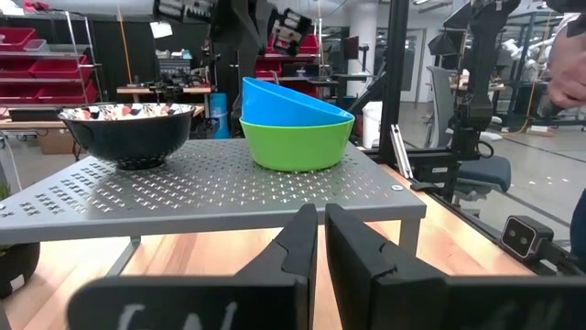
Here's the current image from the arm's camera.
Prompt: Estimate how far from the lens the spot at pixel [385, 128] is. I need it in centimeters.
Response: 78.1

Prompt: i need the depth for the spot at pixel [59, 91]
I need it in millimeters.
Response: 3628

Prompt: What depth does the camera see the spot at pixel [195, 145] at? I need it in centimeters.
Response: 37.8

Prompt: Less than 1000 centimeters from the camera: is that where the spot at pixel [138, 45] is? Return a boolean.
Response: True

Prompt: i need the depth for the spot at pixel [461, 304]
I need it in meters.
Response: 0.035

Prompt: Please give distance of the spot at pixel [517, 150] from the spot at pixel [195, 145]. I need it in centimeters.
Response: 444.3

